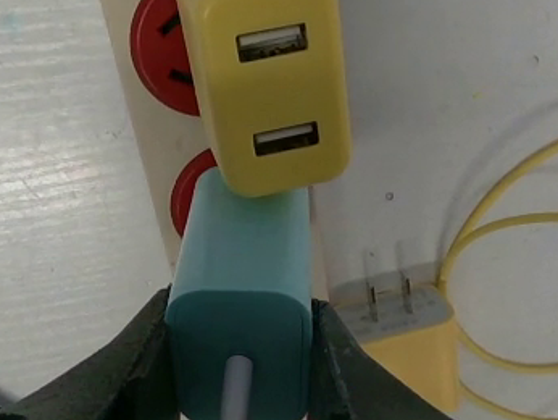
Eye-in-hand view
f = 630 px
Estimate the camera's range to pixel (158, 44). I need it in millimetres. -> 152
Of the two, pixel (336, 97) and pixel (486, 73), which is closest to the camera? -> pixel (336, 97)
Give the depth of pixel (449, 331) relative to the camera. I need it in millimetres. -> 213
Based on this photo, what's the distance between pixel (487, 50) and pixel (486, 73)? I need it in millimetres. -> 7
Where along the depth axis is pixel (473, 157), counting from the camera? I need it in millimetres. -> 215
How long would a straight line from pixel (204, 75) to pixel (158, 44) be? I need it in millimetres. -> 47
